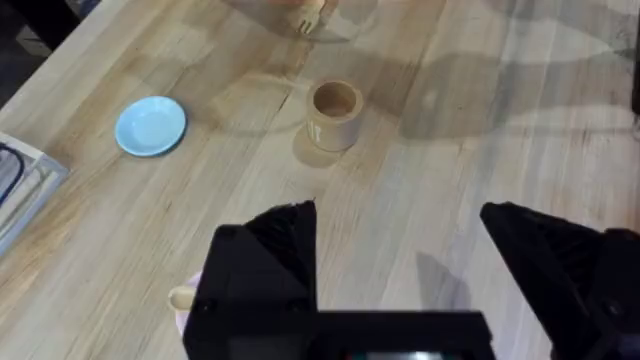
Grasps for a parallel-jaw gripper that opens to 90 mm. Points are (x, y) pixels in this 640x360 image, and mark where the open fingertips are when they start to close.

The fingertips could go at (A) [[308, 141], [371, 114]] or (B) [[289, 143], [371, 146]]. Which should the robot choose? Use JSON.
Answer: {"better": "A", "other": "slips"}

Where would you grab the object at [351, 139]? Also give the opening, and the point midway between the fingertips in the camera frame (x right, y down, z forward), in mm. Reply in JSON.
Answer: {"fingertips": [[297, 115], [369, 117]], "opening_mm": 78, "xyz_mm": [17, -72, 392]}

